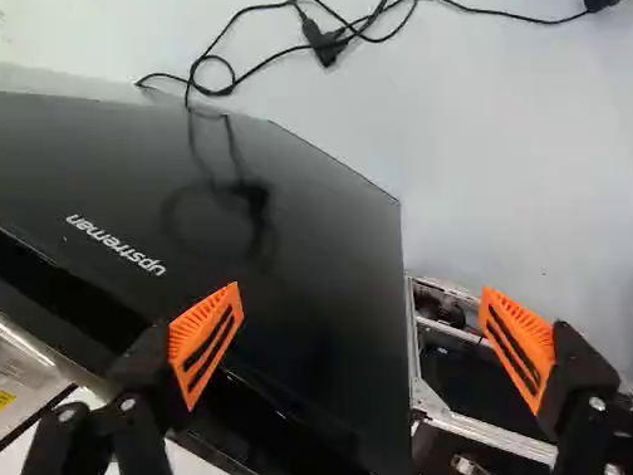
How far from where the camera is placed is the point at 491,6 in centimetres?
68.6

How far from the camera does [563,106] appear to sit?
0.705 metres

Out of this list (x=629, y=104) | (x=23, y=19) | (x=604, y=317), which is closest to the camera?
(x=629, y=104)

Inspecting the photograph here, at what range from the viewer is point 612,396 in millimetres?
99

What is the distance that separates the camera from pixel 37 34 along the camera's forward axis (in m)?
1.026

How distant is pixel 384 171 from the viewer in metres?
0.873

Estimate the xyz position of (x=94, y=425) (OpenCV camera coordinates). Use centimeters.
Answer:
(-7.6, 6.5, 11.6)

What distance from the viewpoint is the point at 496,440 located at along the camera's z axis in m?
0.408

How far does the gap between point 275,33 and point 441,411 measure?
0.969 meters

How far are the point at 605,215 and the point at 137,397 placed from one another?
3.620 feet

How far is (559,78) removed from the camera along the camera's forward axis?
0.690 m

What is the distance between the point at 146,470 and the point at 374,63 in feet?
3.000

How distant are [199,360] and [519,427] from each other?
0.577 meters

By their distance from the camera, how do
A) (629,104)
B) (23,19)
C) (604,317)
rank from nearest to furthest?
1. (629,104)
2. (604,317)
3. (23,19)

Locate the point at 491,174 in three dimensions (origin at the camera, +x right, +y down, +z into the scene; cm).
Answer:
(50.5, -18.3, 80.0)

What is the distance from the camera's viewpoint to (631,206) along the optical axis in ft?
2.383

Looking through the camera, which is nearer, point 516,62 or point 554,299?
point 516,62

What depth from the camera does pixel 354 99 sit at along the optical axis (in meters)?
0.839

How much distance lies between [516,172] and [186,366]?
930mm

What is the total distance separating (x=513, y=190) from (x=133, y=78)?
1193 mm

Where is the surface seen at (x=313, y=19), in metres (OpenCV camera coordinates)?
(-0.007, -0.591, 0.803)

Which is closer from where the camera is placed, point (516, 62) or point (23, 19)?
point (516, 62)

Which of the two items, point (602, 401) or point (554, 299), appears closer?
point (602, 401)
